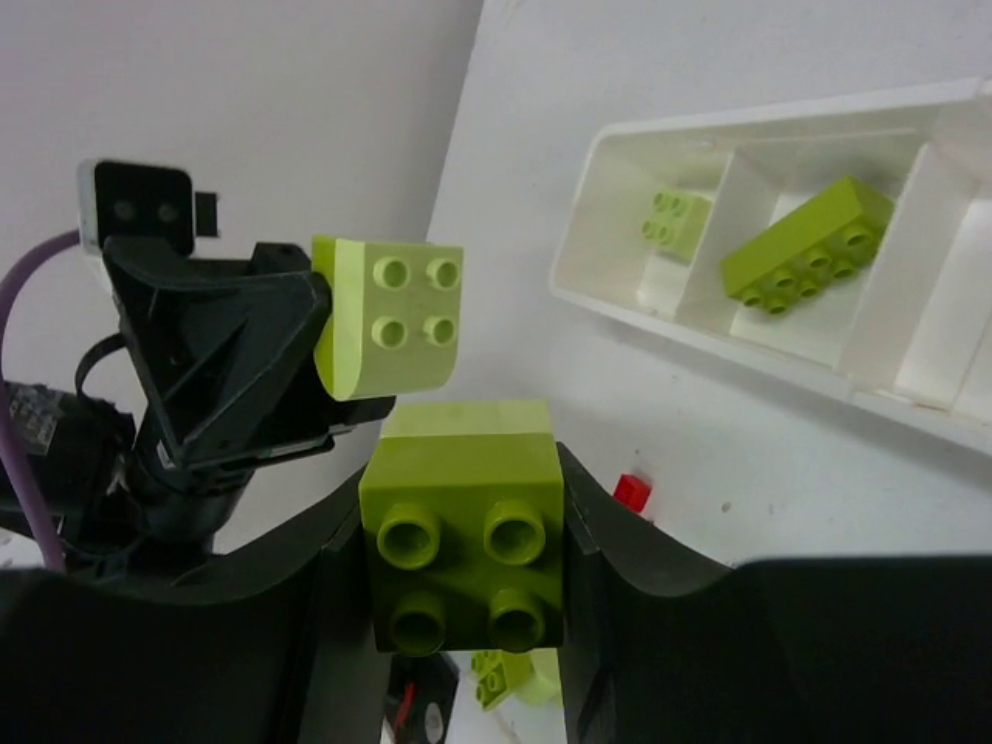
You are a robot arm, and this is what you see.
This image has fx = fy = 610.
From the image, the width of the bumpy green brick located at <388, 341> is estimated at 3.6 centimetres.
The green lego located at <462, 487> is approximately 3.1 centimetres in width.
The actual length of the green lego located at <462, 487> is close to 4.7 centimetres.
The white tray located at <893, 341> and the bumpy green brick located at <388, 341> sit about 18.1 centimetres from each other.
